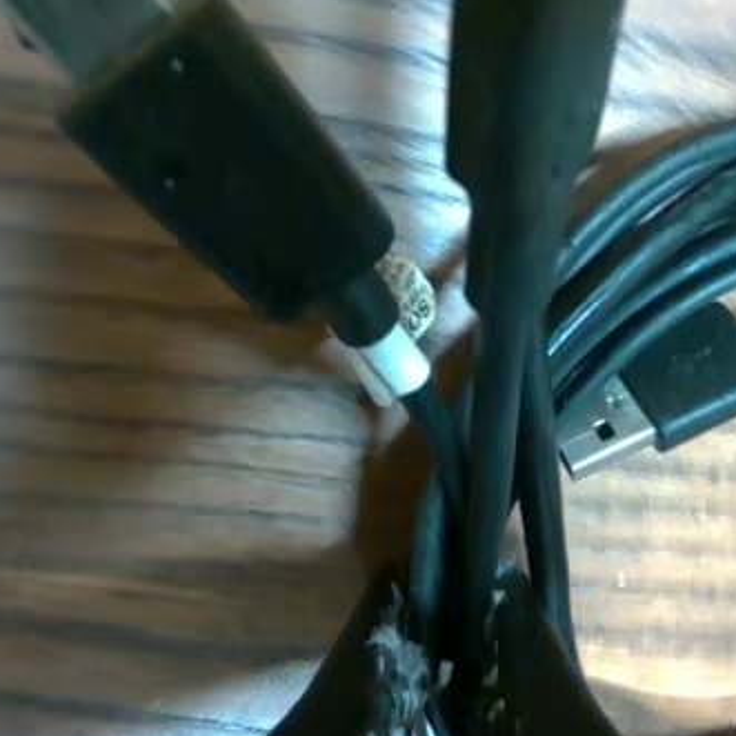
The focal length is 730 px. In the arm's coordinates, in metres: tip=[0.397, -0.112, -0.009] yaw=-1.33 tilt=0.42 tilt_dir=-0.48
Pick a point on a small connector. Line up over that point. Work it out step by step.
Small connector: pixel (701, 376)
Spot straight below the gripper: (457, 604)
Error right in the picture ≈ 0.034 m
Error up in the picture ≈ 0.030 m
Picture right, in the arm's axes = (cos(yaw), sin(yaw)) = (cos(-1.33), sin(-1.33)) = (0.238, -0.971)
Picture up, in the arm's axes = (-sin(yaw), cos(yaw)) = (0.971, 0.238)
Move = error right × picture right + error up × picture up = 0.034 × (0.238, -0.971) + 0.030 × (0.971, 0.238) = (0.037, -0.026) m
Target = tip + move = (0.397, -0.112) + (0.037, -0.026) = (0.434, -0.138) m
Length of the move = √(0.037² + (-0.026)²) = 0.045 m
Lined up already (within 0.02 m)? 0.045 ≥ 0.02, so no
